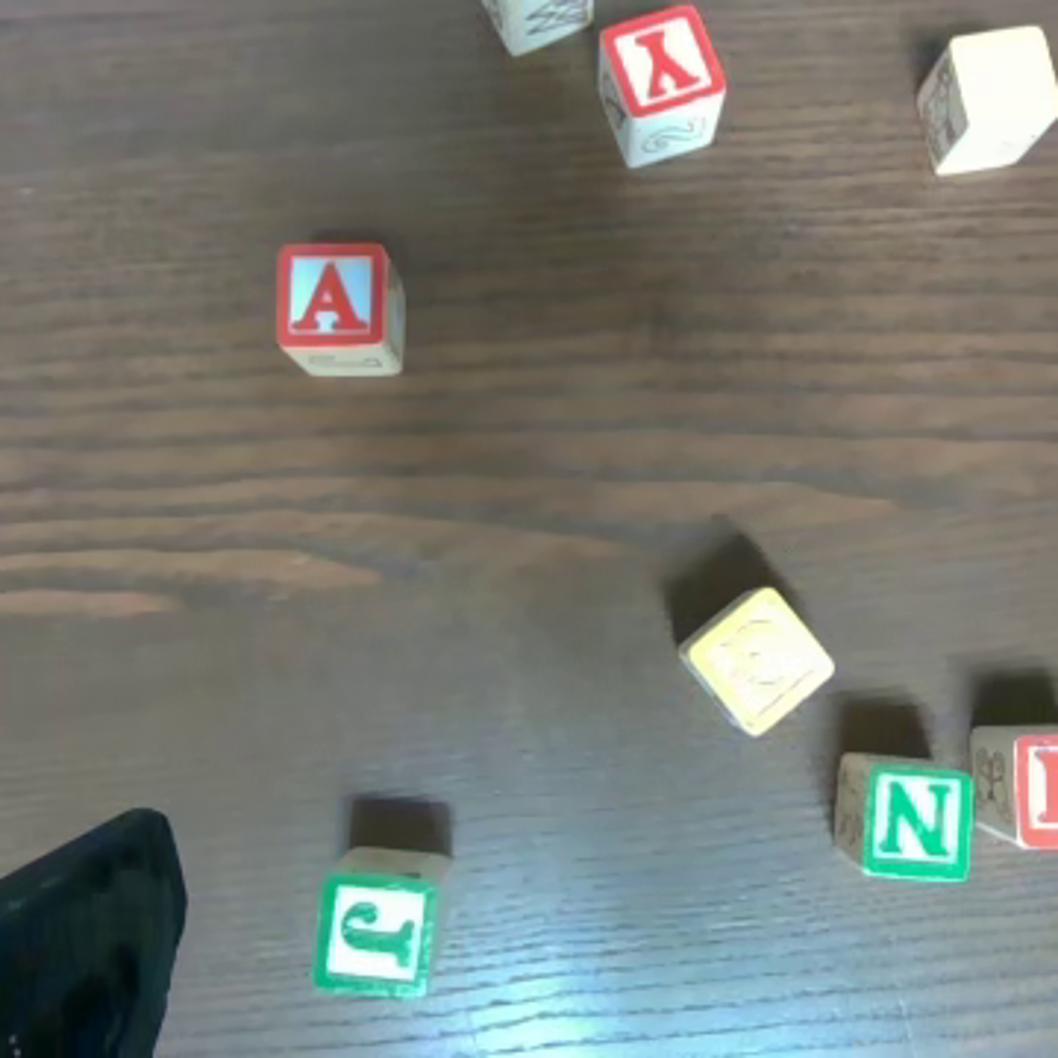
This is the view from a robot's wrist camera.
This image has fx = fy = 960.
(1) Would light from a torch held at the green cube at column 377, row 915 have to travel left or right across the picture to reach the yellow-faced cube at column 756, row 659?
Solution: Right.
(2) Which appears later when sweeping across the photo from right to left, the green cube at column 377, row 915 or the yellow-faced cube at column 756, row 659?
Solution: The green cube.
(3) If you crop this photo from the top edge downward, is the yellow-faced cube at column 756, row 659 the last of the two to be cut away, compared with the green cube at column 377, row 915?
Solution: No.
